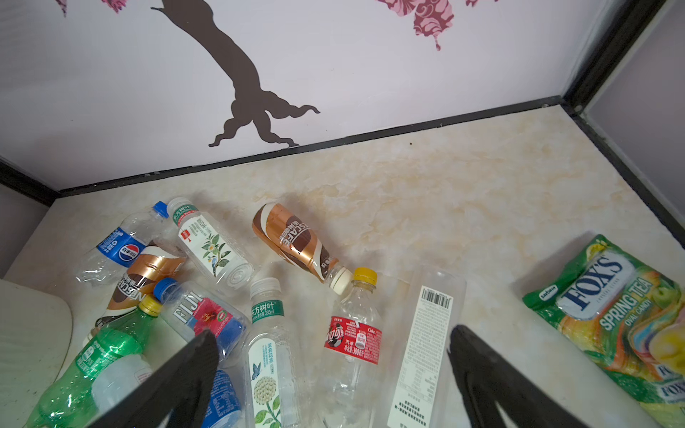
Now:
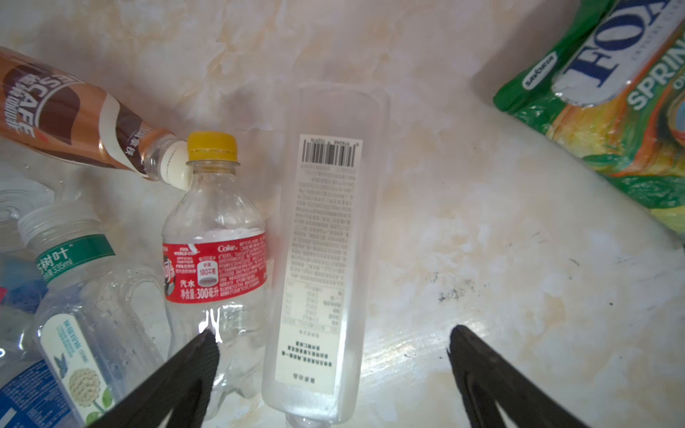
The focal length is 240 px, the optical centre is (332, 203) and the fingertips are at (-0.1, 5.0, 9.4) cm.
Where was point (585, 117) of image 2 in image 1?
[577, 325]
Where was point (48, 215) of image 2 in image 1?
[273, 282]
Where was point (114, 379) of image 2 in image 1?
[283, 391]
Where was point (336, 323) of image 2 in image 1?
[431, 396]
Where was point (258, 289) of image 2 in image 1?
[375, 365]
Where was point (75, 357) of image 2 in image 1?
[267, 367]
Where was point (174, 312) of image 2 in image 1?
[333, 359]
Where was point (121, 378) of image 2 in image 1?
[286, 393]
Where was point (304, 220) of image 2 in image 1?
[419, 328]
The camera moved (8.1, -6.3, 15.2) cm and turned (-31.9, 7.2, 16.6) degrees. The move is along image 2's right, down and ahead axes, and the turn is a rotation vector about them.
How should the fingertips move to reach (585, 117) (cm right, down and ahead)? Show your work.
Match in image 1: (577, 325)
Lens distortion: small
Without the rotation = (577, 325) rotated by (31.9, -7.2, -16.6) degrees = (518, 120)
Shift in x = 518 − 585 = -67 px
Pixels from centre = 518 − 332 = 186 px
Depth = (focal length × move right − pixels from centre × move ahead) / shift = (240 × 8.1 − 186 × 15.2) / (-67) = (1944 − 2827.2) / (-67) = -883.2 / (-67) = 13.2 cm
Right of the camera ≈ 14.0 cm
Down from the camera ≈ -4.4 cm
From the fingertips = (right, down, depth) − fingertips = (14.0, -4.4, 13.2) − (-0.1, 5.0, 9.4) = (14.1, -9.4, 3.8) cm
Between the fingers? no
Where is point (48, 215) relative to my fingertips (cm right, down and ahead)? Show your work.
Match in image 1: (273, 282)
Lens distortion: small
Without the rotation = (273, 282) rotated by (31.9, -7.2, -16.6) degrees = (248, 165)
Shift in x = 248 − 48 = 200 px
Pixels from centre = 248 − 332 = -84 px
Depth = (focal length × move right − pixels from centre × move ahead) / shift = (240 × 8.1 − (-84) × 15.2) / 200 = (1944 − (-1276.8)) / 200 = 3220.8 / 200 = 16.1 cm
Right of the camera = (x − centre x) × depth / focal length = (48 − 332) × 16.1 / 240 = -19.1 cm
Down from the camera = (y − centre y) × depth / focal length = (215 − 203) × 16.1 / 240 = 0.8 cm
From the fingertips = (right, down, depth) − fingertips = (-19.1, 0.8, 16.1) − (-0.1, 5.0, 9.4) = (-19.0, -4.2, 6.7) cm
Between the fingers? no
